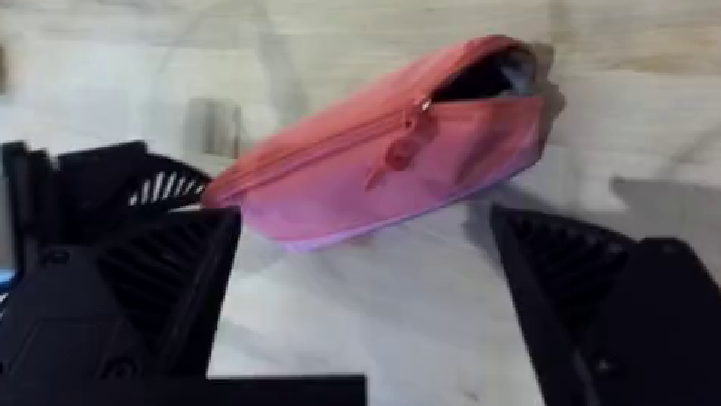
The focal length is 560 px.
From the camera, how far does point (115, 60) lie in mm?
556

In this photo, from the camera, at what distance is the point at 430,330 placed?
0.383 metres

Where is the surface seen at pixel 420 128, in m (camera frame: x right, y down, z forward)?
(0.030, -0.037, 0.274)

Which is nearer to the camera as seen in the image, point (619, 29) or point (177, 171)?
point (619, 29)

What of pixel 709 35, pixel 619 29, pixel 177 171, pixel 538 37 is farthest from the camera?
pixel 177 171

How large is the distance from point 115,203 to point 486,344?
9.70 inches

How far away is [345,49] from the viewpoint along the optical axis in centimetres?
40.6

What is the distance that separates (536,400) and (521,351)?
0.097ft

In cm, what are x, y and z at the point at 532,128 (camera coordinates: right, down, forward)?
(9.5, -4.1, 30.7)

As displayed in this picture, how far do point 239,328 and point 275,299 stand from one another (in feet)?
0.167

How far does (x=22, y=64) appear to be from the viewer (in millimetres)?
654

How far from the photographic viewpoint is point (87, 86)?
22.92 inches

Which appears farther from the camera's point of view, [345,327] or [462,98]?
[345,327]

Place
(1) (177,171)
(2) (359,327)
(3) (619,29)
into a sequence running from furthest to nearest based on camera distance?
(2) (359,327)
(1) (177,171)
(3) (619,29)

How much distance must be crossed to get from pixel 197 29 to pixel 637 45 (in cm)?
35.8

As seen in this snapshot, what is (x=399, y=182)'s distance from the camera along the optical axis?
0.306 meters

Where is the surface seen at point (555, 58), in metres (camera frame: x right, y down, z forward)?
(0.115, -0.086, 0.327)

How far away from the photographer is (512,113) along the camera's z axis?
0.929ft

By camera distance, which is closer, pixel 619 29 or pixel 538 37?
pixel 619 29

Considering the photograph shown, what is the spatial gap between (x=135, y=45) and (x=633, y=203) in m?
0.463

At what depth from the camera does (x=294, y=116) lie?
43.6 cm

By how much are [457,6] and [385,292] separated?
201 millimetres

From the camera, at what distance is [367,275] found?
1.335 feet
